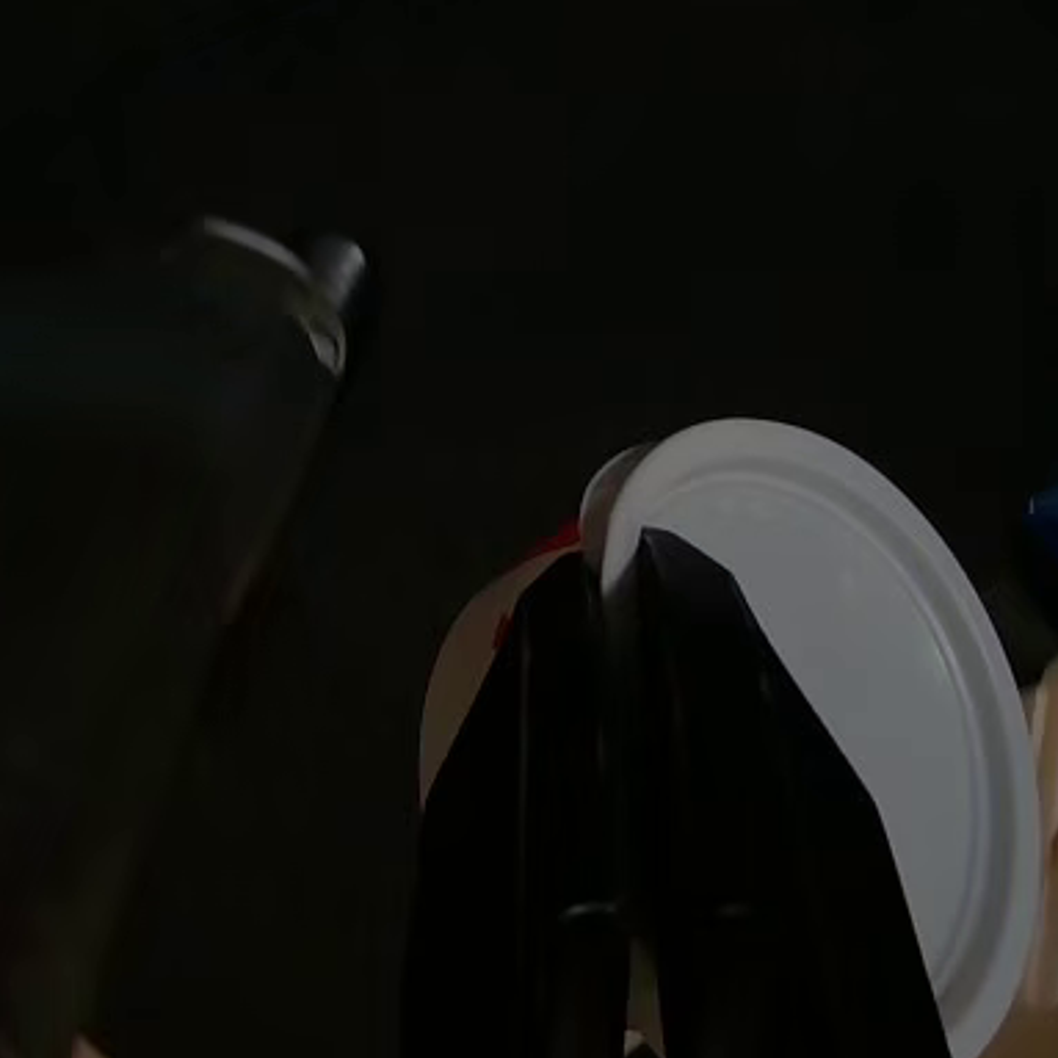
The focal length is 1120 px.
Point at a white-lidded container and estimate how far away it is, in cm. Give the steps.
Position in the image: (860, 711)
Endpoints: (675, 437), (1033, 915)
Span in the image = sqrt((1033 - 675)^2 + (915 - 437)^2) = 597 px
Actual span: about 6.6 cm
Depth = focal length * actual span / span in the image = 1120 * 6.6 / 597 = 12.4 cm
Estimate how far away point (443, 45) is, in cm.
65.7
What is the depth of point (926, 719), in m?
0.134
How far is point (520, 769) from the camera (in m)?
0.075
